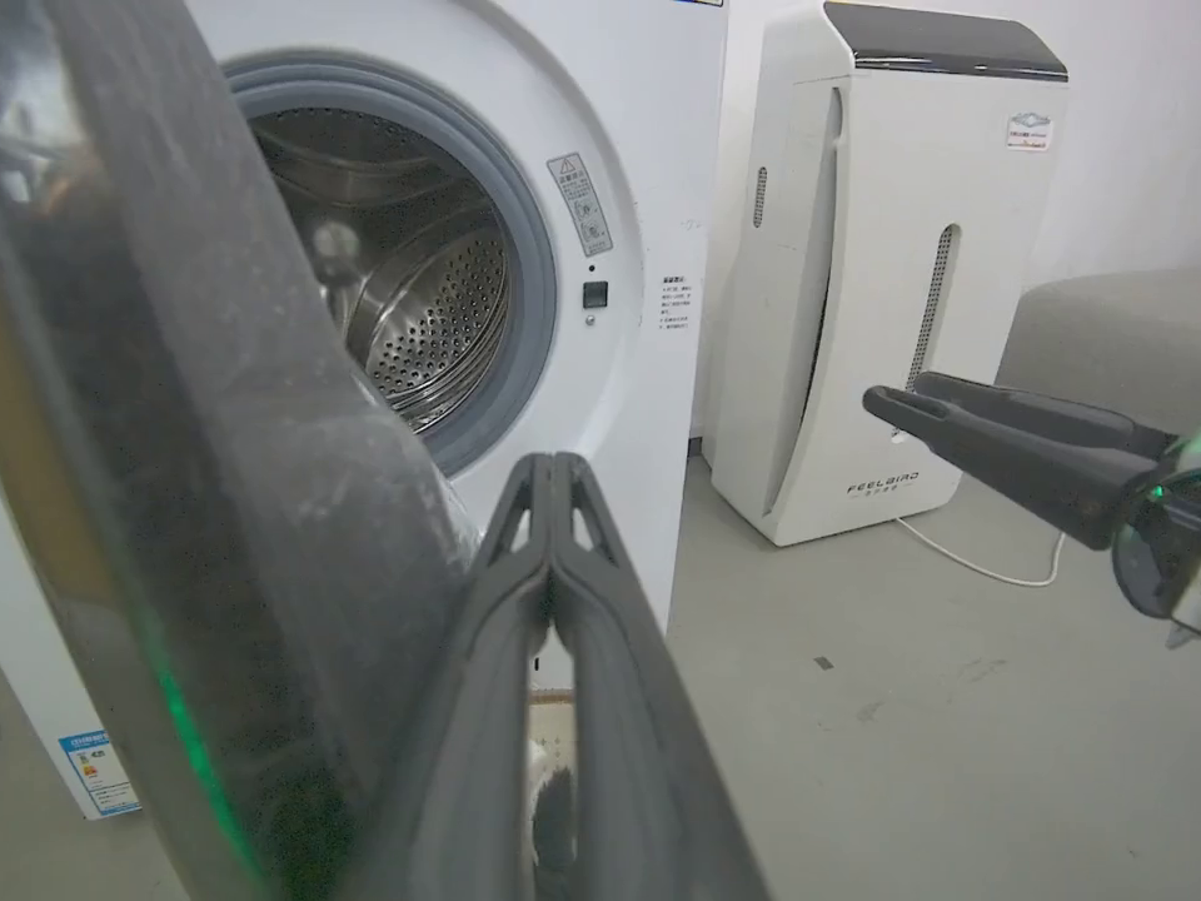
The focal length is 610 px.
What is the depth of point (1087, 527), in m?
0.234
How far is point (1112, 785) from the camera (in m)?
0.608
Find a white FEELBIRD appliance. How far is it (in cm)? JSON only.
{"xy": [868, 277], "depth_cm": 77.6}
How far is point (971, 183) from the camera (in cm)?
76.2
